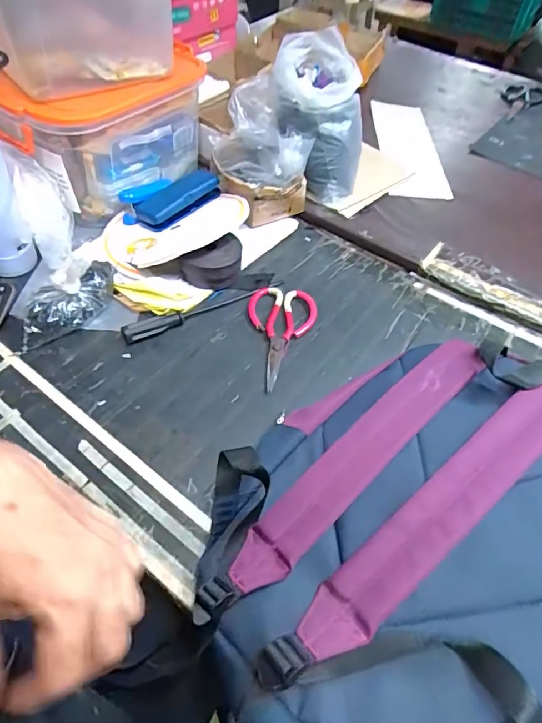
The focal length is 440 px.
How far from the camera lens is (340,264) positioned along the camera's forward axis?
762mm

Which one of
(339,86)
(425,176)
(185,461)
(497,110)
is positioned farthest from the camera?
(497,110)

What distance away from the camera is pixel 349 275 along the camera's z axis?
2.453ft

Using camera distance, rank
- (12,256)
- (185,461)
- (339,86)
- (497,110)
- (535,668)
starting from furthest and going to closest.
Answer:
(497,110)
(339,86)
(12,256)
(185,461)
(535,668)

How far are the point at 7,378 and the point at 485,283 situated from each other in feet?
2.375

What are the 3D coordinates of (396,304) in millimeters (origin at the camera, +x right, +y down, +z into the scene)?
(201, -92, 702)

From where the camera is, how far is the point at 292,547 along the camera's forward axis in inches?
15.92

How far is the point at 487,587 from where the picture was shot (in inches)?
14.79

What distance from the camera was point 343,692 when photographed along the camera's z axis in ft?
1.164

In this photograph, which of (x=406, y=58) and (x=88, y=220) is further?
(x=406, y=58)

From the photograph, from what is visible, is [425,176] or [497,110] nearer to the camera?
[425,176]

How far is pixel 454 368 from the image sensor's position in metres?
0.499

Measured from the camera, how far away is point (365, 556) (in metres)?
0.400

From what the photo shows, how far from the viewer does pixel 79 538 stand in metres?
0.263

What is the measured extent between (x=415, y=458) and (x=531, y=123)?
1009 mm

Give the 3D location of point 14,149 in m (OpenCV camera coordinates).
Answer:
(-0.380, -0.314, 0.647)

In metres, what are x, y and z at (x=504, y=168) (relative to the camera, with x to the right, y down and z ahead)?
(0.495, -0.409, 0.926)

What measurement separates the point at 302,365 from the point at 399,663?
1.165 feet

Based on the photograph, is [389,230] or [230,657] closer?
[230,657]

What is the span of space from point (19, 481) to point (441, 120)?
1157 mm

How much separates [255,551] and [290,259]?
0.490m

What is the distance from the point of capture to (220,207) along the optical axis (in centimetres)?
74.2

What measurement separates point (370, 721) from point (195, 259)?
0.559 meters
